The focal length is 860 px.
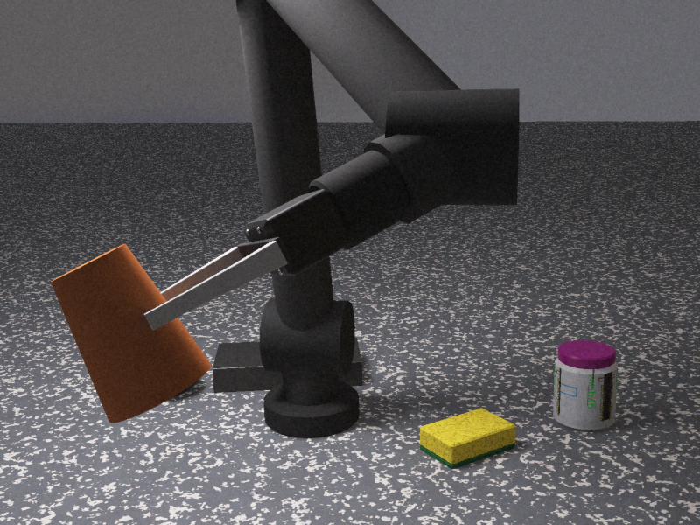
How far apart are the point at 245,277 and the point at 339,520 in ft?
1.365

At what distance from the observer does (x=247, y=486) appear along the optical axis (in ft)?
3.287

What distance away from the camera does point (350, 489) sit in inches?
38.87

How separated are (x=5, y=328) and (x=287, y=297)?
77.0 centimetres

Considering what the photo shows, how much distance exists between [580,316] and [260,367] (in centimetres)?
63.7

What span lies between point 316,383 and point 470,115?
1.743 ft

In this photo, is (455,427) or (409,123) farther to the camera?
(455,427)

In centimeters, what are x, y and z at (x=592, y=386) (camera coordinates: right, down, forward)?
(30.7, 15.7, 109.2)

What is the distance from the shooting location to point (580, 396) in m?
1.099

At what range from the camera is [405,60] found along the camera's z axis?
29.62 inches

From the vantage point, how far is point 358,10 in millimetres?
794

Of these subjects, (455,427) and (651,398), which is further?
(651,398)

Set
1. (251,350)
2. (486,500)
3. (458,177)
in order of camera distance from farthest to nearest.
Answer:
(251,350)
(486,500)
(458,177)

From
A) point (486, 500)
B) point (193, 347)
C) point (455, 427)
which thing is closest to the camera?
point (193, 347)

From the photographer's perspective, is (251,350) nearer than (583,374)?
No

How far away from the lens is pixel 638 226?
2320mm

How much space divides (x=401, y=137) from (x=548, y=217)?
1.845 m

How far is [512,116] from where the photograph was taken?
688 mm

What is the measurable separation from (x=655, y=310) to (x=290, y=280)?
0.837m

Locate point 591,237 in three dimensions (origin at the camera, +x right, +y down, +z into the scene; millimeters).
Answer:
(615, -64, 2203)

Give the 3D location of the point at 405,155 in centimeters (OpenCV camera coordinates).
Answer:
(4.4, -8.5, 68.8)

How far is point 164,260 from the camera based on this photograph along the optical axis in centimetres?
209.2

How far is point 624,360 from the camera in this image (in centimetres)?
135.6
